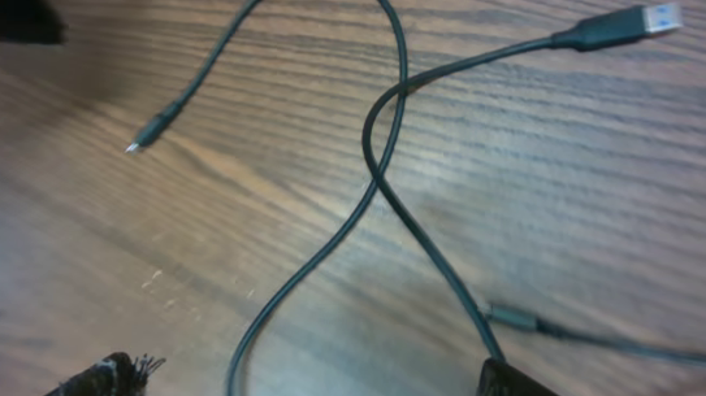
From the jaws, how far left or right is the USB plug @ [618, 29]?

right 13.6 cm

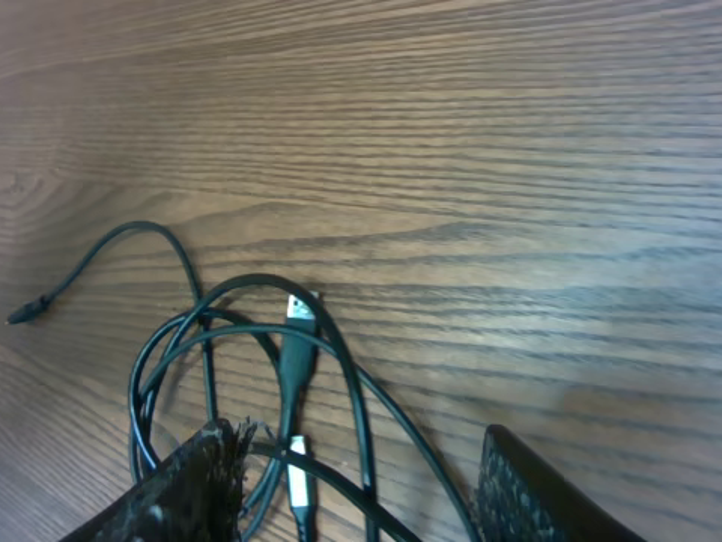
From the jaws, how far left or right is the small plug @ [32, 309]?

left 22.5 cm

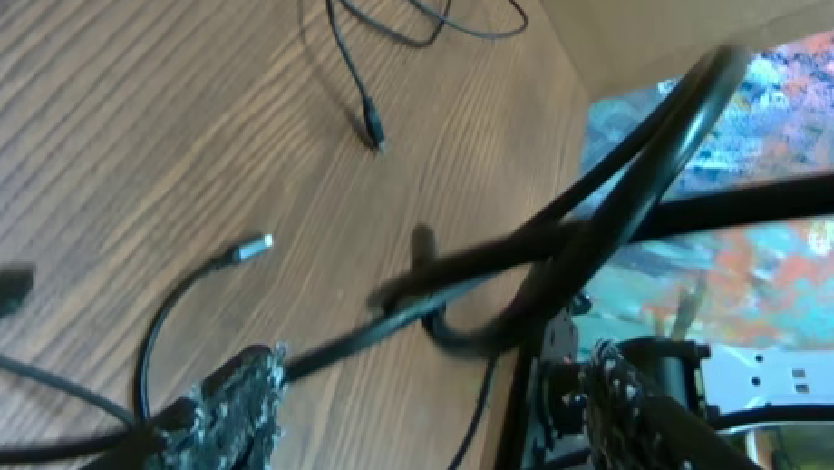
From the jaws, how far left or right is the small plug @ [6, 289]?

left 18.4 cm

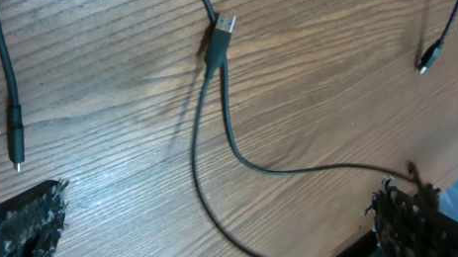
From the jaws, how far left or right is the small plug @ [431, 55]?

right 25.2 cm

